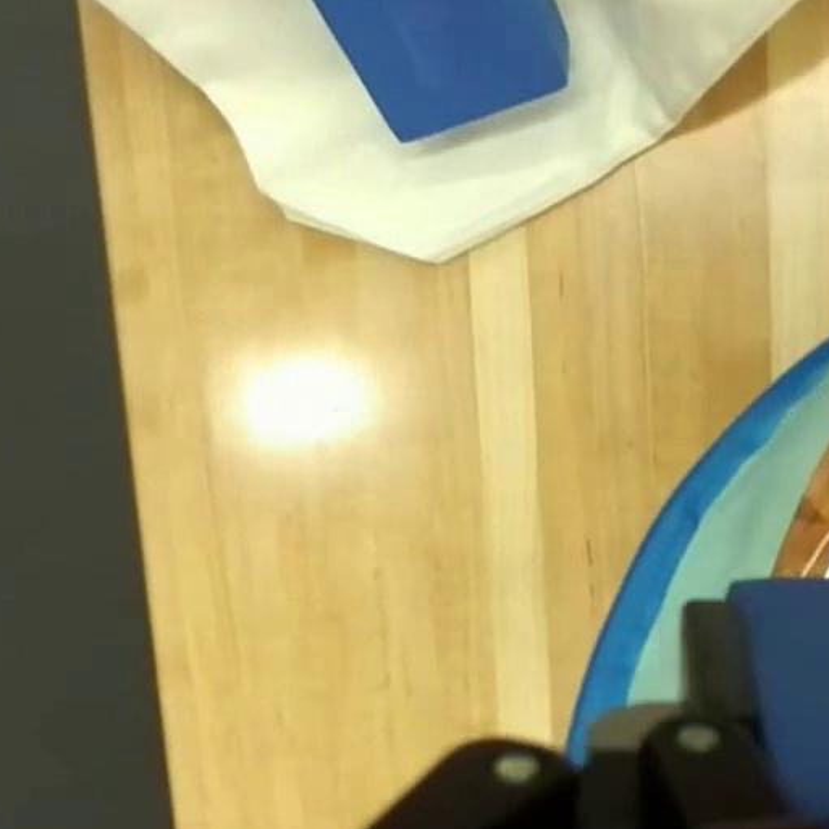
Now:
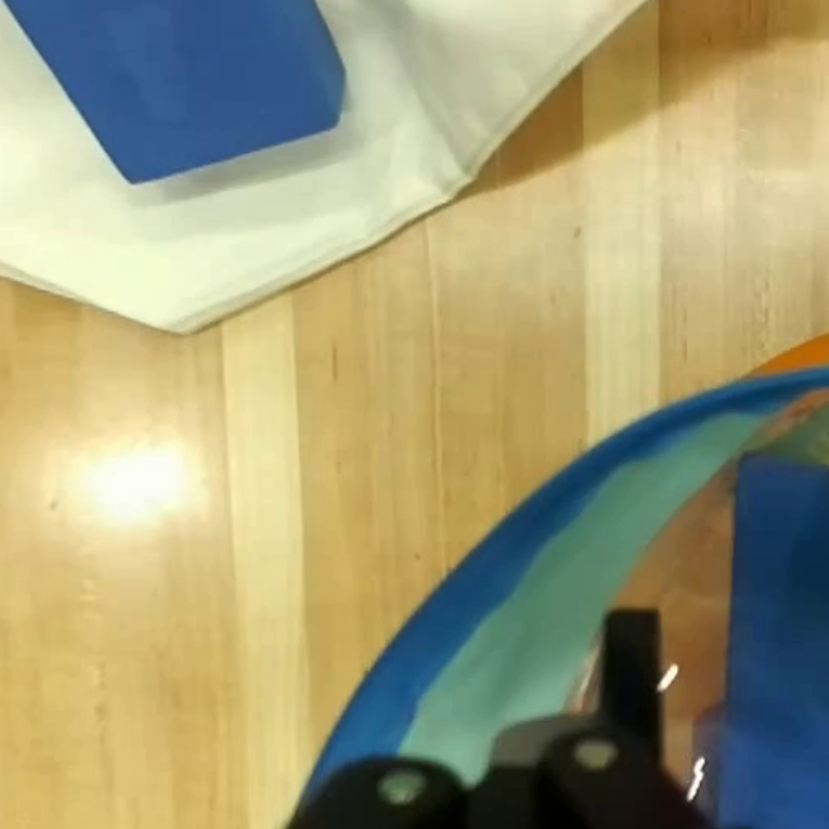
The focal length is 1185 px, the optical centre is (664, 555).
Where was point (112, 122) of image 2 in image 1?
[388, 92]
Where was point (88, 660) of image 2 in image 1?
[366, 533]
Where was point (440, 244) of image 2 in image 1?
[647, 181]
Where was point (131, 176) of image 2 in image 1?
[402, 136]
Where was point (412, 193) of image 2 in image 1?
[626, 138]
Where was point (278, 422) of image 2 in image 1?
[515, 335]
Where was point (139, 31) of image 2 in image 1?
[415, 19]
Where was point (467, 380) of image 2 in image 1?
[670, 295]
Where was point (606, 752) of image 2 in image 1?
on the gripper
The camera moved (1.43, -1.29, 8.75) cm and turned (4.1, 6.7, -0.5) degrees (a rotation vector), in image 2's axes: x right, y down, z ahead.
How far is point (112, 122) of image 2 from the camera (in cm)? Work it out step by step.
Match in image 1: (388, 92)
Lens distortion: small
Corrected for the turn = (388, 92) rotated by (-4.1, -6.7, 0.5) degrees = (250, 170)
Shift in x = 250 − 112 = 138 px
Pixels from centre = 250 − 664 = -414 px
Depth = (focal length × move right − pixels from centre × move ahead) / shift = (1185 × 1.43 − (-414) × 8.75) / 138 = (1694.55 − (-3622.5)) / 138 = 5317.05 / 138 = 38.5 cm
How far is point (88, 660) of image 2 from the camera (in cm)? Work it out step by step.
Match in image 1: (366, 533)
Lens distortion: small
Corrected for the turn = (366, 533) rotated by (-4.1, -6.7, 0.5) degrees = (213, 615)
Shift in x = 213 − 88 = 125 px
Pixels from centre = 213 − 664 = -451 px
Depth = (focal length × move right − pixels from centre × move ahead) / shift = (1185 × 1.43 − (-451) × 8.75) / 125 = (1694.55 − (-3946.25)) / 125 = 5640.8 / 125 = 45.1 cm
